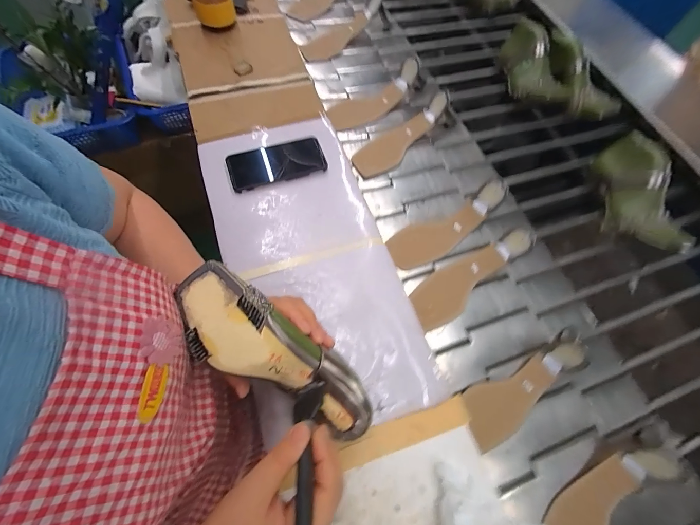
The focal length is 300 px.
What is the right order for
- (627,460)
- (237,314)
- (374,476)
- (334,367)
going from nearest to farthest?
(237,314)
(334,367)
(374,476)
(627,460)

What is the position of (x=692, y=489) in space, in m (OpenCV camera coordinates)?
(0.498, 0.331, 0.438)

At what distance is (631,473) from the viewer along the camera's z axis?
1.283ft

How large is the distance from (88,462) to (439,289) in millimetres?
458

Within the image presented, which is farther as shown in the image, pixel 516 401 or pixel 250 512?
pixel 516 401

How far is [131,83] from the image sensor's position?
76.6 centimetres

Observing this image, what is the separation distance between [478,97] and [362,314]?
631 millimetres

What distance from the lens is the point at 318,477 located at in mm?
232

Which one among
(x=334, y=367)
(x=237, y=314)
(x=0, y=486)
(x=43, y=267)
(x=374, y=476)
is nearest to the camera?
(x=0, y=486)

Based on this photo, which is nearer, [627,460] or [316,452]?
[316,452]

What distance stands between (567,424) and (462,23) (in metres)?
0.974

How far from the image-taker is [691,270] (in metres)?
0.673

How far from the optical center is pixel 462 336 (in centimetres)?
48.5

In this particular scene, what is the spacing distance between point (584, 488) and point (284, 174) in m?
0.637

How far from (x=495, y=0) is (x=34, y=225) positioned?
110.8 centimetres

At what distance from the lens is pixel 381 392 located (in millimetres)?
393

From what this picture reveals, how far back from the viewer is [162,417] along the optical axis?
0.235m

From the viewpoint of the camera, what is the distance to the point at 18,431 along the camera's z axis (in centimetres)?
16.7

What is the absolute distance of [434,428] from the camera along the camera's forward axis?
379mm

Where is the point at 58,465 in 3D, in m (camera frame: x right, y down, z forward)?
(-0.174, 0.121, 0.180)

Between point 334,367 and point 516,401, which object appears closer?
point 334,367

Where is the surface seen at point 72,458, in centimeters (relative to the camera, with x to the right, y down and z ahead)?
(-17.2, 12.1, 18.6)

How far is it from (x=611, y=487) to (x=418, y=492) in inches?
10.46
